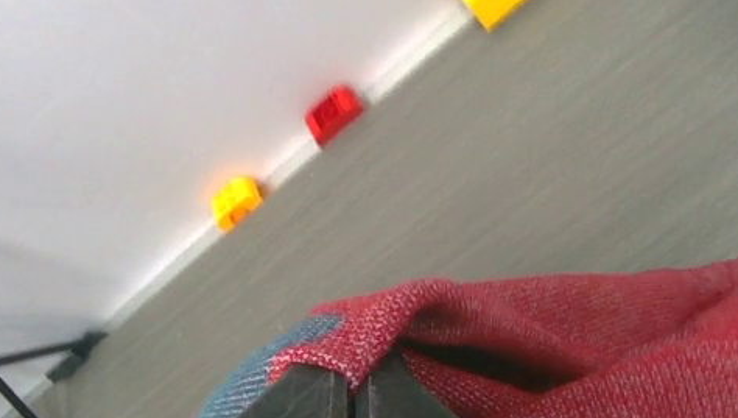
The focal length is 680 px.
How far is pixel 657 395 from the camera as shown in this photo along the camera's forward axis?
14.4 cm

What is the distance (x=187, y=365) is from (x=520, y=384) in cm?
65.4

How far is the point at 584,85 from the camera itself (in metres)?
0.578

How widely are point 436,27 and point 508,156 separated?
17.1 cm

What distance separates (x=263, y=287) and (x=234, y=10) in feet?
0.927

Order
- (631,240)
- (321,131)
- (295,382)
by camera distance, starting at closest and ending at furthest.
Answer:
1. (295,382)
2. (631,240)
3. (321,131)

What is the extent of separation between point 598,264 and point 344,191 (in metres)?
0.274

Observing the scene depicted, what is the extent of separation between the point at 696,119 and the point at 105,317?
0.717 m

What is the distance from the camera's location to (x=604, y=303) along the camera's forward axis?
161 mm

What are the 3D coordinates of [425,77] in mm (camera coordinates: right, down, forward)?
(56, -130, 680)

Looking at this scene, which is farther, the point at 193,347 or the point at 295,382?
the point at 193,347

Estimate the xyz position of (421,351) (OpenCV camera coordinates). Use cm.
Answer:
(1.1, 3.1, 14.3)

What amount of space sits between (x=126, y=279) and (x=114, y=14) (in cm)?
37.3

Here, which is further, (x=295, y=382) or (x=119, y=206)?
(x=119, y=206)

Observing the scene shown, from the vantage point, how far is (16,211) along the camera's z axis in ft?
2.229

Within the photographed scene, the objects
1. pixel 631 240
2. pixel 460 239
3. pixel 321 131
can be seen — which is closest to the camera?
pixel 631 240

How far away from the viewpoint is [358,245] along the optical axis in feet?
2.169

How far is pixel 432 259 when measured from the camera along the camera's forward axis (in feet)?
1.999

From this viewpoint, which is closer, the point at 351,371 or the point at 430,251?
the point at 351,371

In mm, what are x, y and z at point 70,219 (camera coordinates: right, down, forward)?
(-318, 11, 717)

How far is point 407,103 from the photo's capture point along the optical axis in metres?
0.683

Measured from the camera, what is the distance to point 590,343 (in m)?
0.159

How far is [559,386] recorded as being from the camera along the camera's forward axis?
6.06 inches
